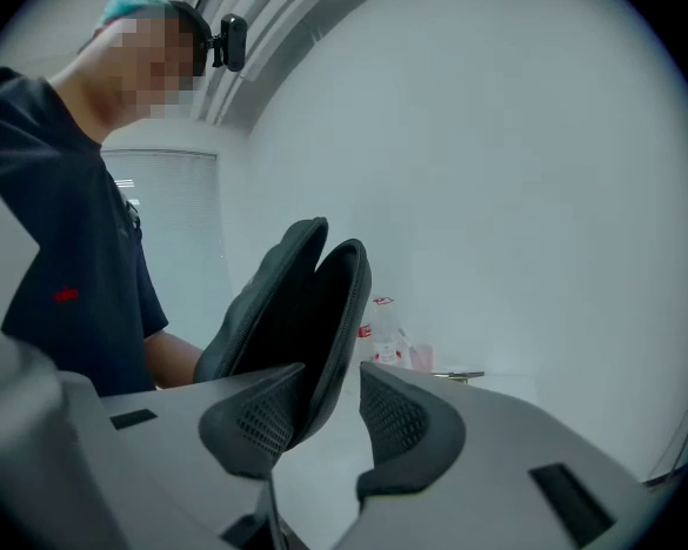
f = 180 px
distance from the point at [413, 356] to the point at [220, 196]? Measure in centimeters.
172.6 cm.
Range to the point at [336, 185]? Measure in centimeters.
76.0 cm.
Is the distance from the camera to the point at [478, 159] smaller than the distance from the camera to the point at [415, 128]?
Yes.
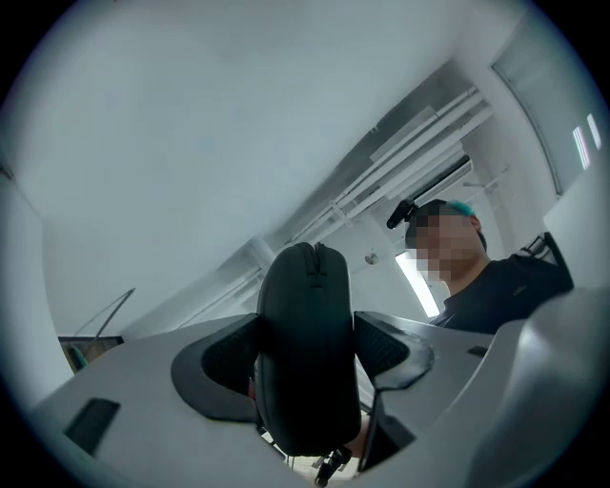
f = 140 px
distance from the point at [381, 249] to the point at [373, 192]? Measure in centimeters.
104.4 cm.
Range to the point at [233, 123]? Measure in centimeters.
37.5 cm.
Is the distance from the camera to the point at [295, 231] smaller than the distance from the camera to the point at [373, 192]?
No.
